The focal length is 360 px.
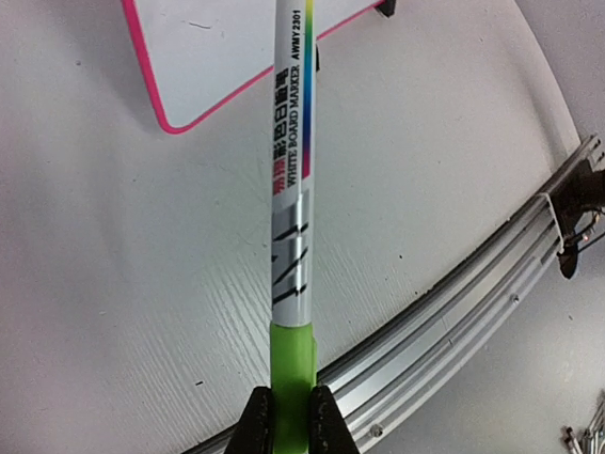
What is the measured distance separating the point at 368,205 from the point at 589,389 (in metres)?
0.63

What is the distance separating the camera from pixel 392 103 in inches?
14.58

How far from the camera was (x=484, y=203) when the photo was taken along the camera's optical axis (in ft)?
1.36

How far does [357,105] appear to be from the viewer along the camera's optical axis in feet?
1.15

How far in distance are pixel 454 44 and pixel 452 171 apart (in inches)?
7.69

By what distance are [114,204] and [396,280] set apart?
0.867ft

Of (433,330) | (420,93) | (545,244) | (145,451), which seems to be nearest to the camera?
(145,451)

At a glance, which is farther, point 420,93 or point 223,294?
point 420,93

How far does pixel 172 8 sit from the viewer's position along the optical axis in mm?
165

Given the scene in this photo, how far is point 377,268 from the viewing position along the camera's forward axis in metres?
0.34

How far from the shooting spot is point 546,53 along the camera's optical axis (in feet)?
1.85

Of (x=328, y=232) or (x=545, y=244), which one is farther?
(x=545, y=244)

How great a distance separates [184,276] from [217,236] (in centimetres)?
4.1

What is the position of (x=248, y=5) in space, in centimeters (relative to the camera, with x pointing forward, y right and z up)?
(21.1, -3.6, 14.8)

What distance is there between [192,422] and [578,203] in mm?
619

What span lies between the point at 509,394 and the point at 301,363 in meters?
0.46

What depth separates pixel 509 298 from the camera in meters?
0.40

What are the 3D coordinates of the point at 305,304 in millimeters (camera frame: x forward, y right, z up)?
(86, 1, -19)

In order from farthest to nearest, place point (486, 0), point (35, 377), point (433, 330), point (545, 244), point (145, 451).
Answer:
1. point (486, 0)
2. point (545, 244)
3. point (433, 330)
4. point (145, 451)
5. point (35, 377)

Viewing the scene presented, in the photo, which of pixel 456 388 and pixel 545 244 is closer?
pixel 456 388

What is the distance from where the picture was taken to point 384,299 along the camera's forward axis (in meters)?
0.34

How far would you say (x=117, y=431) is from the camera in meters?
0.23

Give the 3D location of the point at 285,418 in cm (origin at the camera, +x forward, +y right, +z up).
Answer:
(8.5, -0.4, -4.9)
